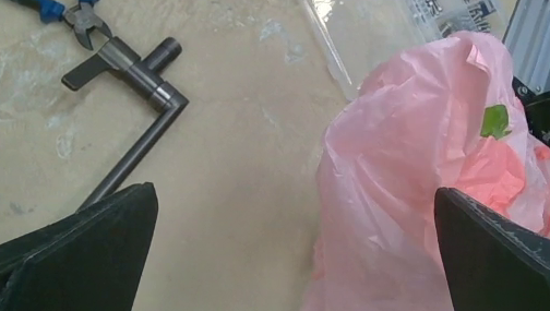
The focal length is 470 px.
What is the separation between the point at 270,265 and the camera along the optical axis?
46.7 cm

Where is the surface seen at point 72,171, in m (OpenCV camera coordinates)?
(-0.171, 0.013, 0.417)

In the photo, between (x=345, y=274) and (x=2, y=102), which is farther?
(x=2, y=102)

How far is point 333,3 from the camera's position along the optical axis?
0.542 meters

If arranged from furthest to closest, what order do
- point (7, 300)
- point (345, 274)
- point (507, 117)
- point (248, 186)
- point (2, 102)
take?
point (248, 186), point (2, 102), point (345, 274), point (507, 117), point (7, 300)

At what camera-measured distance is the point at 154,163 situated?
0.442 meters

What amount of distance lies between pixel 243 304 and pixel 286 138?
0.168 metres

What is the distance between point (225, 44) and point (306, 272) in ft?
0.809

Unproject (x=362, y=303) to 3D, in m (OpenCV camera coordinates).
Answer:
(0.037, 0.062, 0.199)

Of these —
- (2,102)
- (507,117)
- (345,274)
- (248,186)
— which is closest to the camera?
(507,117)

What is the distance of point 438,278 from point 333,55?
0.395 metres

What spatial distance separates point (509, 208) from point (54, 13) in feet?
1.304

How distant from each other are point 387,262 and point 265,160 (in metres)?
0.313

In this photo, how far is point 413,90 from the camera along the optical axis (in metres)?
0.156

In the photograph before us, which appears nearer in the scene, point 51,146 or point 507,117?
point 507,117

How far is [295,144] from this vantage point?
497 mm

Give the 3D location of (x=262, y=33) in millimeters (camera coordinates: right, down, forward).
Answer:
(-13, -132, 503)

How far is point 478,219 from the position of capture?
11.0 centimetres

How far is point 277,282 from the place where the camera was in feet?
1.530

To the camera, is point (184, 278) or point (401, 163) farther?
point (184, 278)

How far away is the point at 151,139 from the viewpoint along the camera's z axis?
423 millimetres

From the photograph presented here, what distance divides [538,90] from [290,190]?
0.417 m

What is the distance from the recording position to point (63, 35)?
43.0 cm
